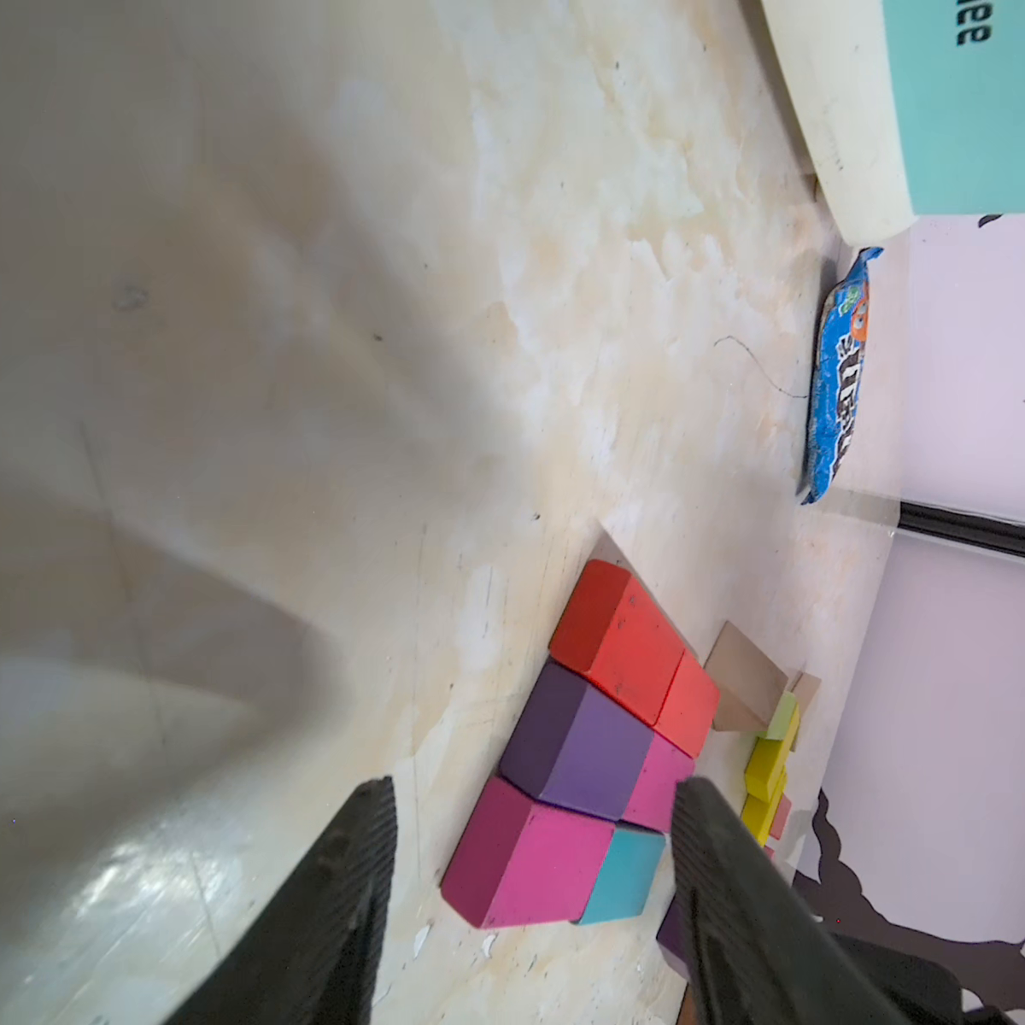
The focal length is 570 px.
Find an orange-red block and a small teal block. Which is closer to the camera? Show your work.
Orange-red block: at (615, 642), depth ≈ 15.9 cm
Small teal block: at (626, 877), depth ≈ 20.3 cm
Comparison: 15.9 < 20.3
Answer: orange-red block
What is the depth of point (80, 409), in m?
0.068
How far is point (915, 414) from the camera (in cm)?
68.0
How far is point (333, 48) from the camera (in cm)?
8.3
